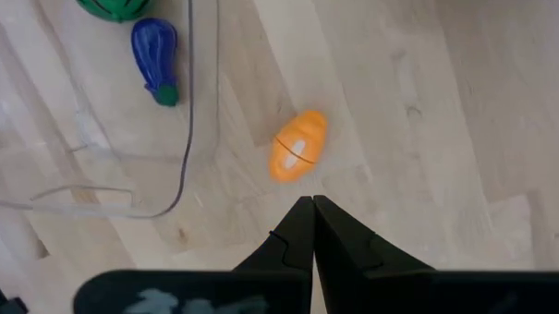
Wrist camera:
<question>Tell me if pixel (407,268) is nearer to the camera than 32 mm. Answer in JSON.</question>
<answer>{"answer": false}</answer>
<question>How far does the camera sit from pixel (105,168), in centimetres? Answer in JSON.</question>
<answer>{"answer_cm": 31.4}</answer>
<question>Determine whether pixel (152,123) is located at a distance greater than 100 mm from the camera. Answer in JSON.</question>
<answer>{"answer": true}</answer>
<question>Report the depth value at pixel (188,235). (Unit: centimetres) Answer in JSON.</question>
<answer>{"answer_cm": 32.6}</answer>
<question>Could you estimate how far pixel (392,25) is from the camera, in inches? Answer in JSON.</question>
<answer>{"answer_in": 9.9}</answer>
